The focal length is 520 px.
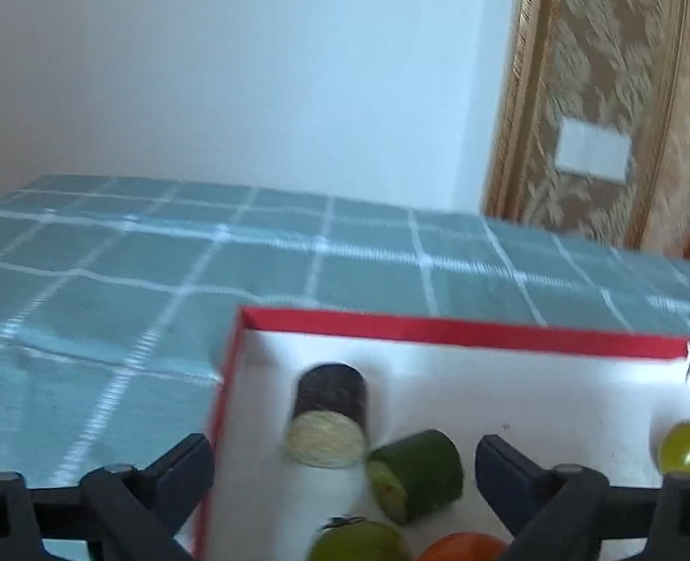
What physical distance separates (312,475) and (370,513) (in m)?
0.031

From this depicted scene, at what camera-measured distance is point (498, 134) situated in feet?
2.545

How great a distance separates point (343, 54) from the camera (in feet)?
2.512

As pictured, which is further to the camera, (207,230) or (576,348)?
(207,230)

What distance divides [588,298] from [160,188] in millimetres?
472

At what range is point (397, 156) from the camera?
2.796ft

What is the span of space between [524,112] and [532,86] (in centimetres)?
4.5

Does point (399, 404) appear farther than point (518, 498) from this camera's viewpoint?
Yes

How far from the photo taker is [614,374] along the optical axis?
0.988 ft

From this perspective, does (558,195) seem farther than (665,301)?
Yes

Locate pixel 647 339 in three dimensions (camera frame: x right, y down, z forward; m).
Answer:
(0.202, 0.037, 0.303)

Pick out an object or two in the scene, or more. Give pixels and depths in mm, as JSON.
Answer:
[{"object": "green cucumber chunk", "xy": [420, 475], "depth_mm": 181}, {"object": "green fruit", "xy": [358, 552], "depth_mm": 140}, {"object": "red tray", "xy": [451, 330], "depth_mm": 287}]

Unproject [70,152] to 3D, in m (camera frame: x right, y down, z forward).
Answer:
(-0.435, -0.210, 0.733)

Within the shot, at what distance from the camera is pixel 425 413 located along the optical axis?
0.257 meters

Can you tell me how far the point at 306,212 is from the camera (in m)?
0.549

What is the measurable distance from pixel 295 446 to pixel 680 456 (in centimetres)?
19.1

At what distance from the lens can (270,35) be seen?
729 mm

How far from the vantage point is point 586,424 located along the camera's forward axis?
0.261 metres
